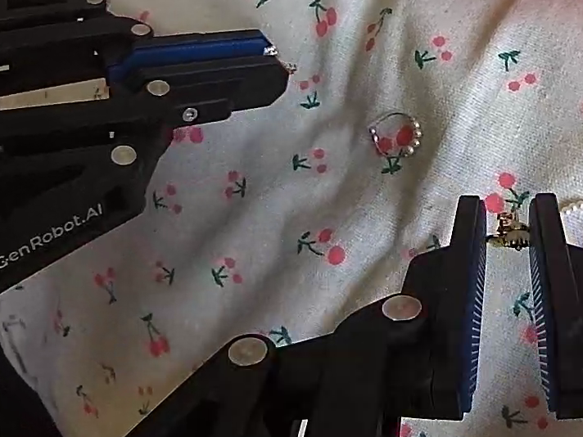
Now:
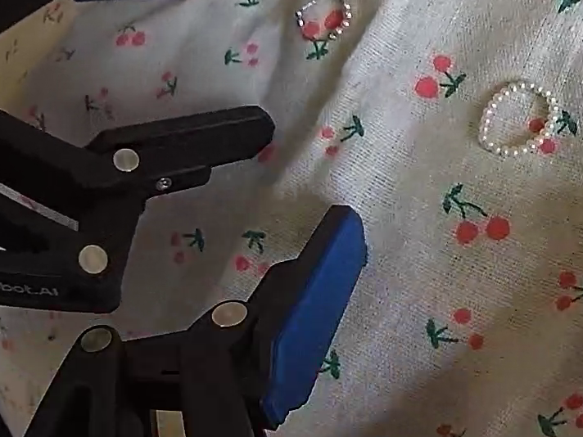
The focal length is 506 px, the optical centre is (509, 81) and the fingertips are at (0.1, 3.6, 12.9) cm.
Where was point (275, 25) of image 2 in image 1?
[340, 131]
